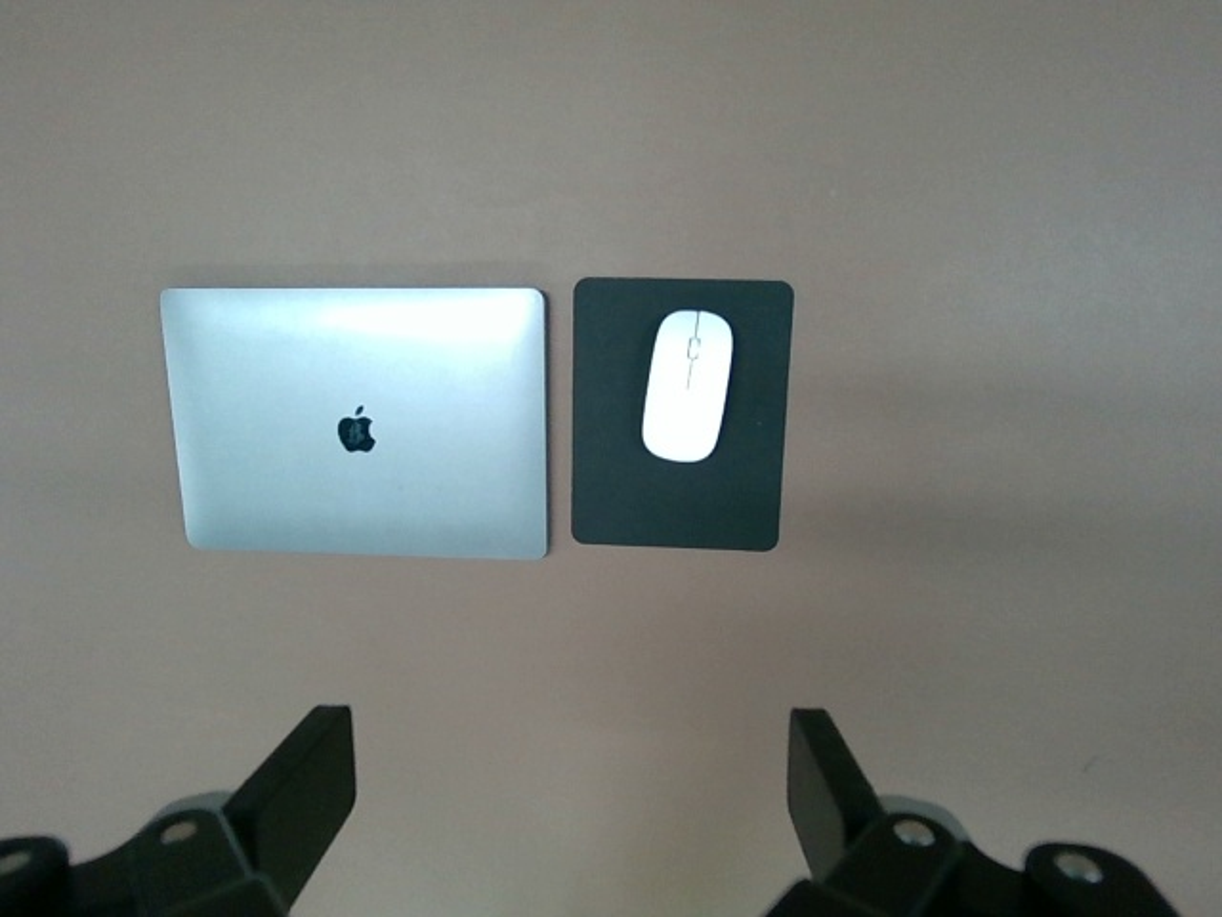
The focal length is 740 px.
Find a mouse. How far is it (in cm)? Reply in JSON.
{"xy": [694, 344], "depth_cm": 54.2}
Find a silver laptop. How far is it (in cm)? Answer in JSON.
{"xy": [354, 421], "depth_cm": 58.2}
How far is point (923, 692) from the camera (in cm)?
60.3
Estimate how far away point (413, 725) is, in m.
0.638
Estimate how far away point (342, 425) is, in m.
0.584
